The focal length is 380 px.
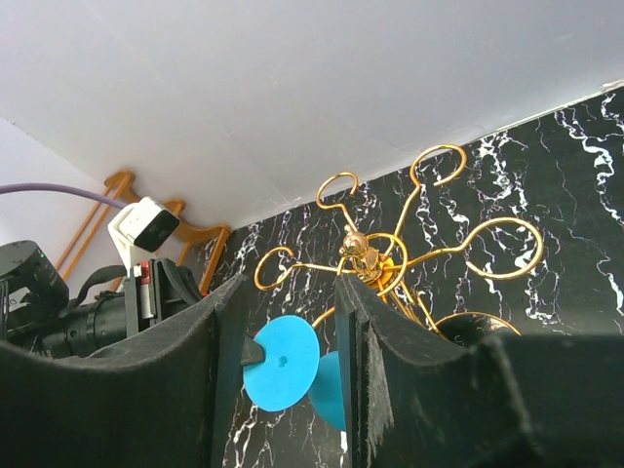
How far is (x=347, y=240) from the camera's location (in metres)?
0.31

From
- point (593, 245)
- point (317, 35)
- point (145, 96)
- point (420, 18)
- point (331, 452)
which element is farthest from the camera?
point (145, 96)

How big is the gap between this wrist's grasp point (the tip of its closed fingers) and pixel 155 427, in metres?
0.09

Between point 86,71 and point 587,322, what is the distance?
0.94 metres

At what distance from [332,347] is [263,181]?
17.60 inches

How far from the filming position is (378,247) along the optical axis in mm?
728

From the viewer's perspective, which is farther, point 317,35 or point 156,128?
point 156,128

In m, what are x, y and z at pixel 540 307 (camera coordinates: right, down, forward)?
(0.305, 0.094, 0.509)

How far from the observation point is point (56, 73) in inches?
30.04

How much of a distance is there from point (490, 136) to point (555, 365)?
785 millimetres

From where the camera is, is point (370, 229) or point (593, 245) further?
point (370, 229)

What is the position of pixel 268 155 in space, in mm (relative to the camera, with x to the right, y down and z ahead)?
(-99, -185, 864)

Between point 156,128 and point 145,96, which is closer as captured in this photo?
point 145,96

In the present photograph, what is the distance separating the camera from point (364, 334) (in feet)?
0.33

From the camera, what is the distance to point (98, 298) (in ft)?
1.10

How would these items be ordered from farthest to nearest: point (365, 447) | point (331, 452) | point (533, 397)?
point (331, 452), point (365, 447), point (533, 397)

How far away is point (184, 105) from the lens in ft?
2.59

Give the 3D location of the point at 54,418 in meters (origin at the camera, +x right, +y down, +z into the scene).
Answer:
(-0.030, 0.021, 0.044)

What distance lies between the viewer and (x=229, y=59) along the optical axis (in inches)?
27.57

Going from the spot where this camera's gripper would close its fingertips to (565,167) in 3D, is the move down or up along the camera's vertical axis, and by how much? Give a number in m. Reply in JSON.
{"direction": "up", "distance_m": 0.128}

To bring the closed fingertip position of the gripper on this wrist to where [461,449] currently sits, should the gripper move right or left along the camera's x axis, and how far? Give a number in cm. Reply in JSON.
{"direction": "right", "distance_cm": 2.7}

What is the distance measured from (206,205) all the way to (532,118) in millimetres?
772

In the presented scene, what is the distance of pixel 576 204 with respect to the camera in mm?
556

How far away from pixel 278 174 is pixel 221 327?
31.97 inches

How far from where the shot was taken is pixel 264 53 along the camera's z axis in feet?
2.24

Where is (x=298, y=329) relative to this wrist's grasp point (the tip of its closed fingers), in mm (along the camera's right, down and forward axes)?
(-3, 58, 165)

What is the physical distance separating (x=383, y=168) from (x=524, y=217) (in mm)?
322
